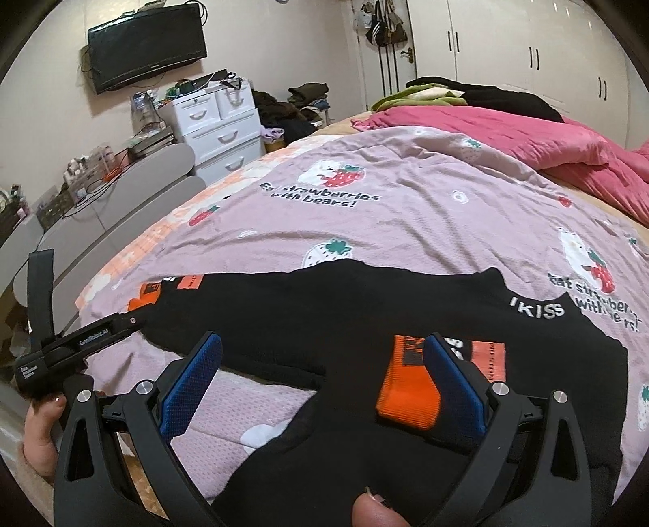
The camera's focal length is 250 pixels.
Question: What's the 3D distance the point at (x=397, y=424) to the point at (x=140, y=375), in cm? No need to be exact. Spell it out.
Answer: thirty centimetres

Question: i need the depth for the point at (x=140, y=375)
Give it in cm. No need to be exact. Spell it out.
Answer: twenty-three centimetres

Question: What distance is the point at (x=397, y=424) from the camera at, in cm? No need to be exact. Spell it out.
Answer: seventeen centimetres

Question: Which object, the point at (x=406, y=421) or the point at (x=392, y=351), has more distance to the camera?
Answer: the point at (x=392, y=351)

